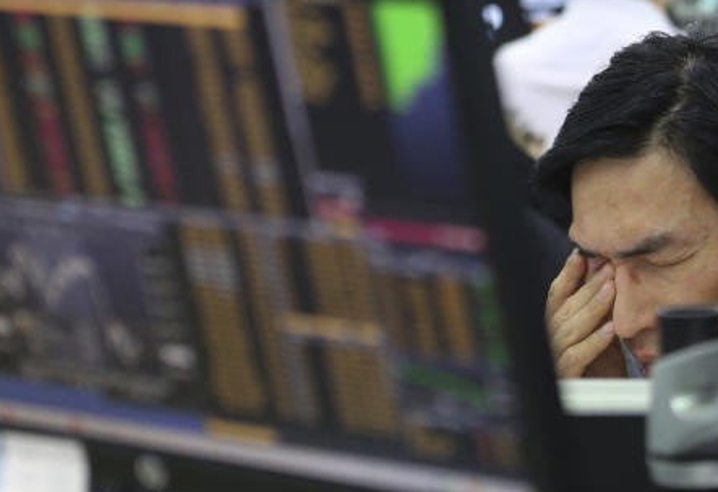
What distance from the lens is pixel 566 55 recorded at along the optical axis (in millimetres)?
6355

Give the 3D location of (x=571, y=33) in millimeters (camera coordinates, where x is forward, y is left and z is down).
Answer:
(6389, -309, -310)

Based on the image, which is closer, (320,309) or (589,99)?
(320,309)

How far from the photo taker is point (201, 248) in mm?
2080

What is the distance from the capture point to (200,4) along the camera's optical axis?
6.53 ft

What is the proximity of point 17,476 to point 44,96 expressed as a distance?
0.30 m

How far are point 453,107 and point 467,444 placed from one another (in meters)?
0.18

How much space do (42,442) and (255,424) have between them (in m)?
0.21

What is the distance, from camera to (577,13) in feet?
21.1

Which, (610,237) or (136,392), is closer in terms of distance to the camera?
(136,392)

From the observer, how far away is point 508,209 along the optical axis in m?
1.92

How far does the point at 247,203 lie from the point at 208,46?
0.08 metres

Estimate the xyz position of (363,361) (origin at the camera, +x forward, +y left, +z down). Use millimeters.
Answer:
(2021, -2, 53)

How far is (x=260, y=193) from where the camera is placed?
6.65 feet

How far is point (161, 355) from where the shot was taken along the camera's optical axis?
7.06 feet

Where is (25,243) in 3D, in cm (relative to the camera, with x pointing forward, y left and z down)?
(220, 17, 0)

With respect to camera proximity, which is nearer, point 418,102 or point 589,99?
point 418,102

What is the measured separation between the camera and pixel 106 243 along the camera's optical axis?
2134mm

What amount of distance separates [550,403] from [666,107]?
6.45ft

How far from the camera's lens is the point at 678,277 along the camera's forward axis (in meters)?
3.93

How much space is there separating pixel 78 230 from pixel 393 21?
0.31 meters
